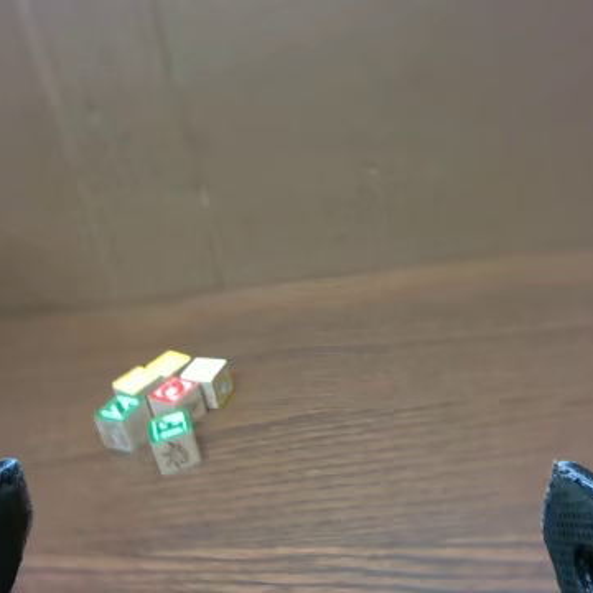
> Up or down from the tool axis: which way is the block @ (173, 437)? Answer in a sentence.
It's down.
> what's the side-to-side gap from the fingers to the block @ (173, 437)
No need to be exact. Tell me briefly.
Approximately 8 cm left.
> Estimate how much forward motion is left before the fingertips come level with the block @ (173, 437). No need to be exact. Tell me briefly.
Approx. 22 cm.
